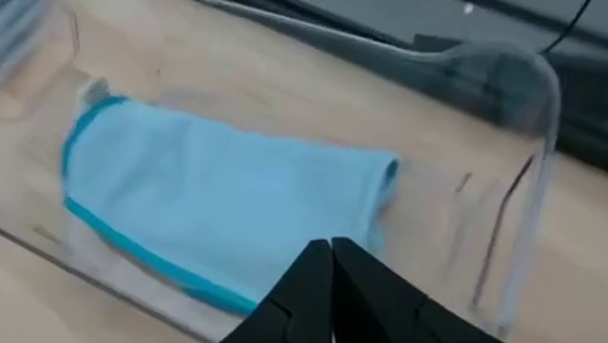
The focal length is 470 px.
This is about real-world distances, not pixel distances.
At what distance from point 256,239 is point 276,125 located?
100 mm

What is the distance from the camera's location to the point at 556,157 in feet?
1.000

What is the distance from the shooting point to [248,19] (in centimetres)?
38.4

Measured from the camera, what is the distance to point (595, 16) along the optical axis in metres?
1.452

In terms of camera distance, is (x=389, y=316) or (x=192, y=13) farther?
(x=192, y=13)

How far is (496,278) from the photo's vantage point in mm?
267

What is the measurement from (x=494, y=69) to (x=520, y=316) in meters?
0.169

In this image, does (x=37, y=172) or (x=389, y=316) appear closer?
(x=389, y=316)

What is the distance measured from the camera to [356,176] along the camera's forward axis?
270 millimetres

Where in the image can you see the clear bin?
(512,73)

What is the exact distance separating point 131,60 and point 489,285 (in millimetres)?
302

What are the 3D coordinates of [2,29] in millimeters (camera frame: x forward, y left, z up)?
(368, 245, 115)

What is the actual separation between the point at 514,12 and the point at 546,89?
1306 millimetres

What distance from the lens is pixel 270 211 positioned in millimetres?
265

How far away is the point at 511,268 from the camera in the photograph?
26.9 cm

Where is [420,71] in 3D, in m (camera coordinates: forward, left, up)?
(0.332, -0.080, 0.069)

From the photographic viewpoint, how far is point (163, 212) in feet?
0.872

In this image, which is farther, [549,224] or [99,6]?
[99,6]
